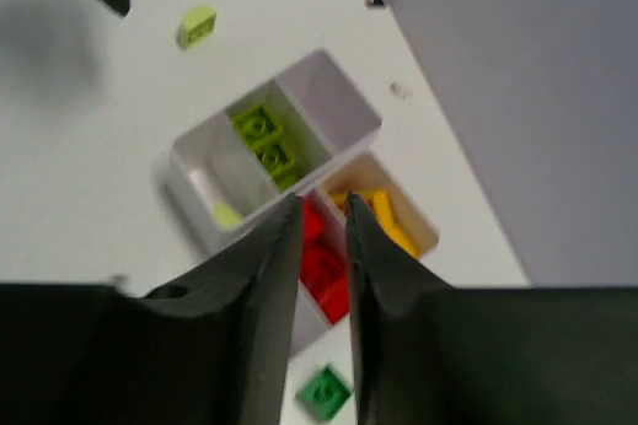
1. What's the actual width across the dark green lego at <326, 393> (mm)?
The dark green lego at <326, 393>: about 35 millimeters.
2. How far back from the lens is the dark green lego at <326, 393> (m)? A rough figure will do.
That's 0.39 meters.
